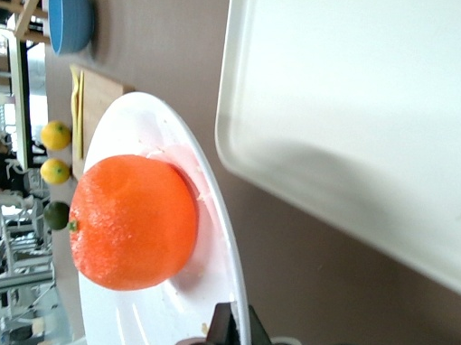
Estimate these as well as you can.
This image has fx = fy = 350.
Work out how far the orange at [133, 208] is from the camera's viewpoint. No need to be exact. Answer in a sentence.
It's roughly 17 cm from the lens.
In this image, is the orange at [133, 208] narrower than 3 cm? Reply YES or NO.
NO.
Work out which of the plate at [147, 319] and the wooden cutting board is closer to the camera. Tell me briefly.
The plate, it seems.
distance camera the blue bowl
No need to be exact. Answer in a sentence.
The depth is 59 cm.
